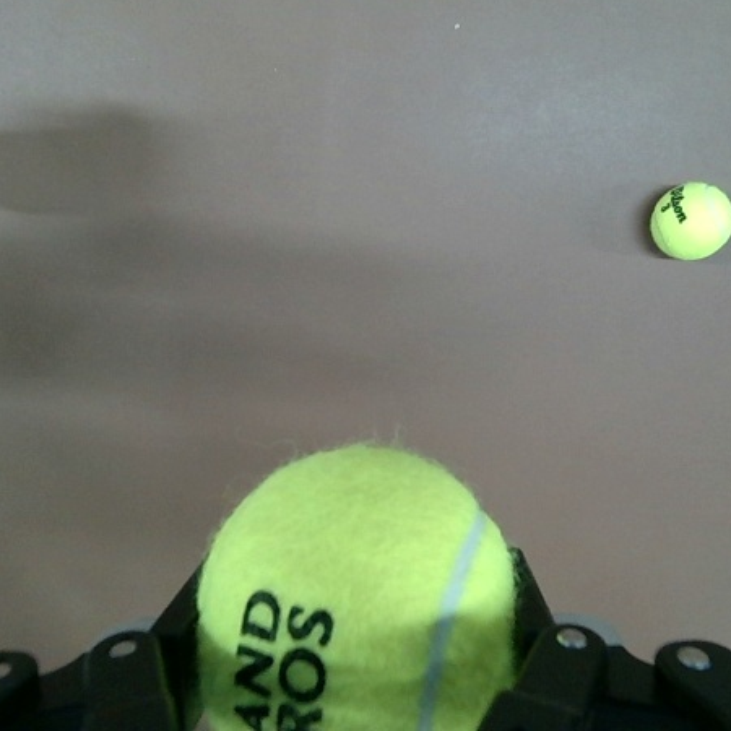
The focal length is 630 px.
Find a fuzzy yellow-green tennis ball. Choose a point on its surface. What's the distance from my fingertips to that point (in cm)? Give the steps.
Where the fingertips would meet: pixel (365, 572), depth ≈ 16.4 cm
Fuzzy yellow-green tennis ball: pixel (358, 588), depth ≈ 10.5 cm
Forward = object depth − fingertip depth = 10.5 − 16.4 = -5.9 cm
Right of the fingertips ≈ 0.3 cm
Down from the fingertips ≈ -1.9 cm
Total distance = √(forward² + right² + down²) = √((-5.9)² + 0.3² + (-1.9)²) = 6.2 cm
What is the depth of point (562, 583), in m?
0.69
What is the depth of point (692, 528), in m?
0.66
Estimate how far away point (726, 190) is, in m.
0.57
